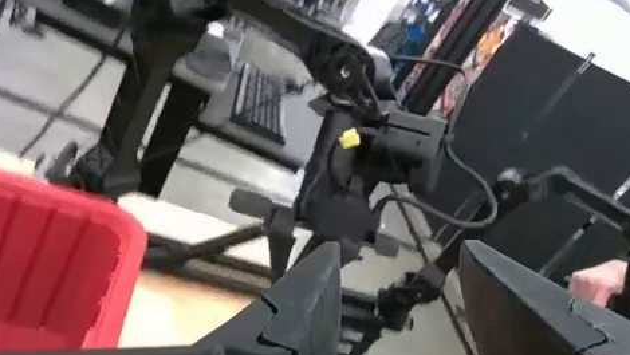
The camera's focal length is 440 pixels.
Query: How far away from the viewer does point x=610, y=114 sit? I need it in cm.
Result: Somewhere near 257 cm.
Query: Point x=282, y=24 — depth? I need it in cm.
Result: Its depth is about 47 cm.
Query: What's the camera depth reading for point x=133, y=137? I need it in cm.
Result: It's about 62 cm away.
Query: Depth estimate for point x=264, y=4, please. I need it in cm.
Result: Its depth is about 47 cm.
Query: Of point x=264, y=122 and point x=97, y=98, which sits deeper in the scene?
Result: The more distant is point x=97, y=98.
